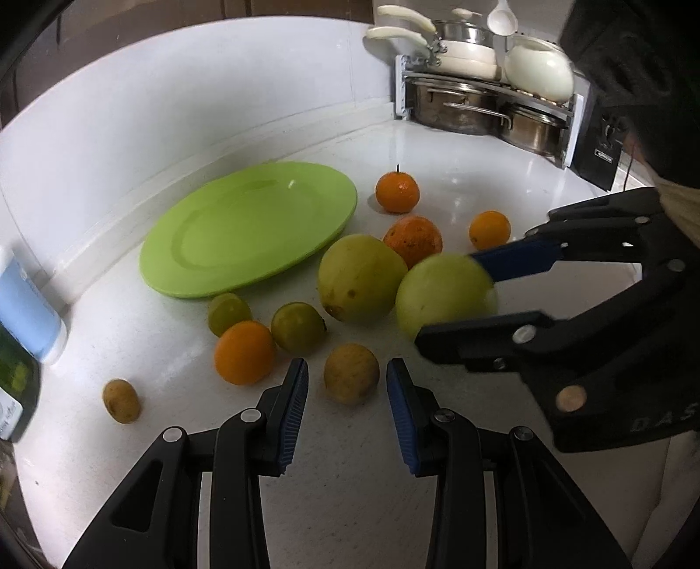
[request] Any idea how wide the small round brown fruit at <351, 372> is?
[reply] That'd be about 2.6 cm.
[request] Tell me the distance from the camera to the small orange at <244, 354>.
[reply] I'd estimate 12.4 cm.
